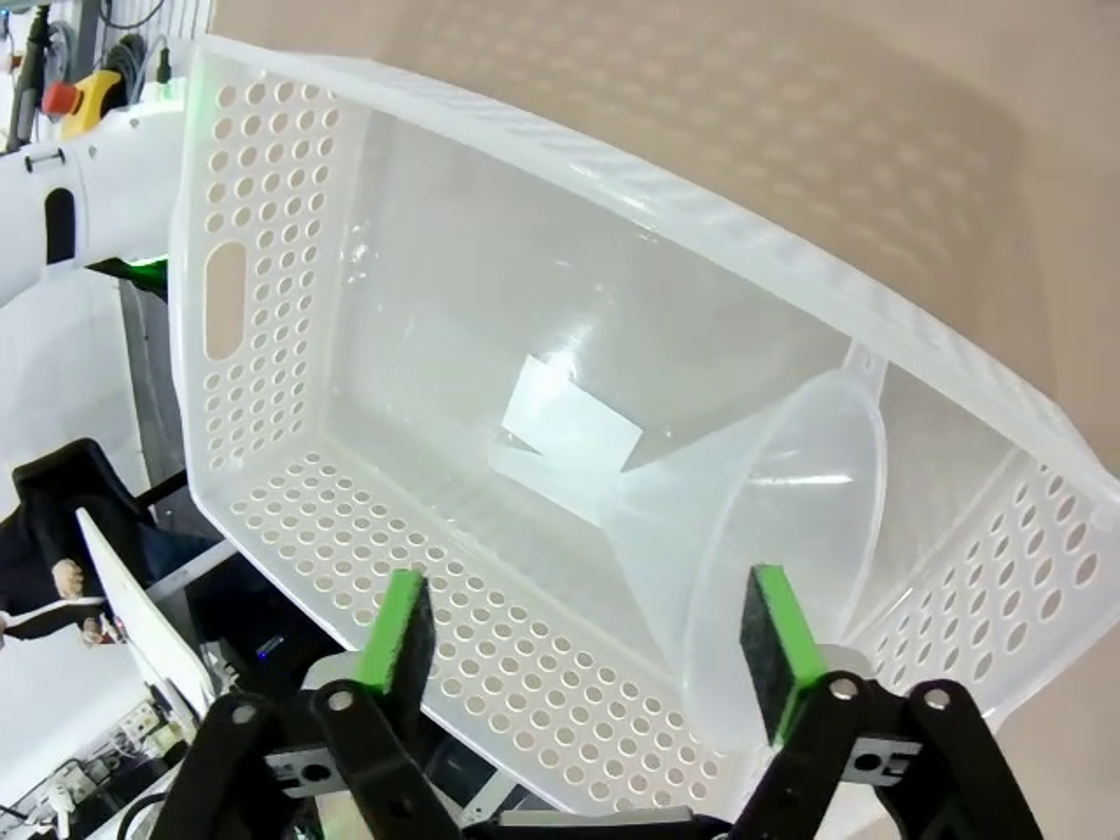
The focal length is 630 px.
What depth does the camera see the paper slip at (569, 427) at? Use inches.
9.2 in, roughly.
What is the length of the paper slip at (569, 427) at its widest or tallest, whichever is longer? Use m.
It comes to about 0.051 m.
